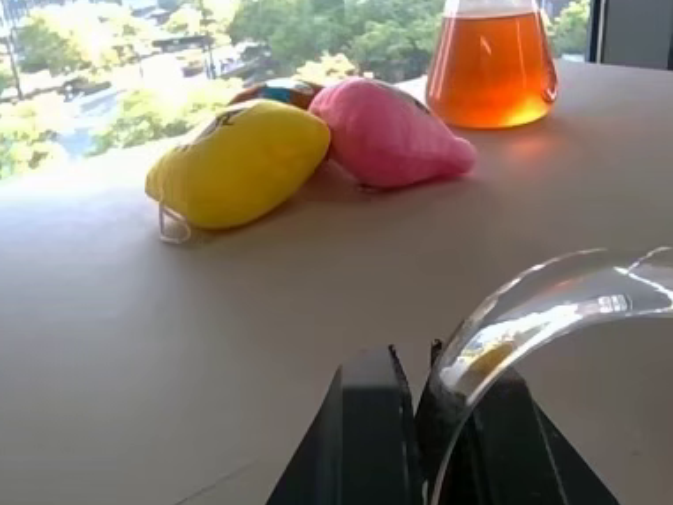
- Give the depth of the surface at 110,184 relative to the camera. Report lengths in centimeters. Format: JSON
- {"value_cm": 48.8}
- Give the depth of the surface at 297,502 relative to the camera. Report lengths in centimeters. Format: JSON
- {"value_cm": 6.7}
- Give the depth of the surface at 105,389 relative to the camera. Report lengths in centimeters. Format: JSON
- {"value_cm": 25.3}
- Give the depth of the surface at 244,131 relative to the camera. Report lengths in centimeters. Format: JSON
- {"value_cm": 37.8}
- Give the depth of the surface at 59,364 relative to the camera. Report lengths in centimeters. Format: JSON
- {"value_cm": 27.3}
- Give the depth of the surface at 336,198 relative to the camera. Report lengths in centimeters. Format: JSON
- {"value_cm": 42.1}
